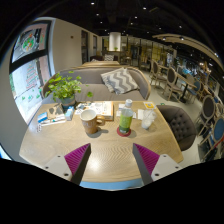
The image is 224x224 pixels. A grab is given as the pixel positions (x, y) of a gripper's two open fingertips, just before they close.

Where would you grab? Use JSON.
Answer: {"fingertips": [[122, 104], [133, 109]]}

